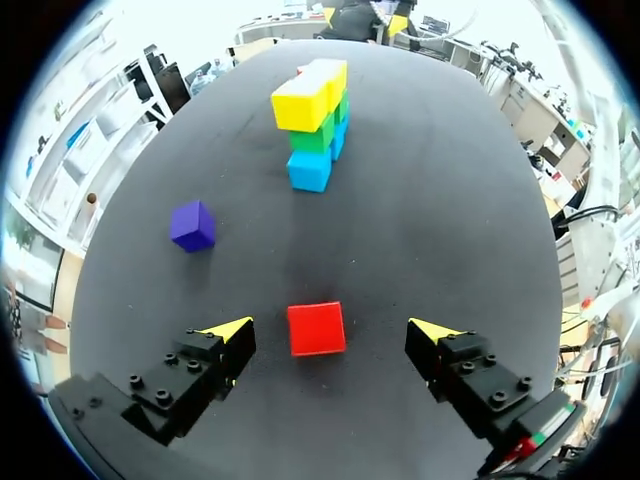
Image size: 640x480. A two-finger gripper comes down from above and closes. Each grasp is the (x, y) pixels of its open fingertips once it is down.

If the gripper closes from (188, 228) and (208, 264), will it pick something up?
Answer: No

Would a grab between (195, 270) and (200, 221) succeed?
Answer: No

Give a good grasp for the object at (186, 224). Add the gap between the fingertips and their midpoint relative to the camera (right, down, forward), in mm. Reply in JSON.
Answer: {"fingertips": [[201, 272], [208, 194]], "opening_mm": 80, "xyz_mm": [-112, -13, 164]}

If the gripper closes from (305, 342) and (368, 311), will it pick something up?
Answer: No

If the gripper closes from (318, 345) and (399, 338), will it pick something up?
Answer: No

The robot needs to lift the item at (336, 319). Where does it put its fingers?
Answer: [[279, 330], [357, 327]]

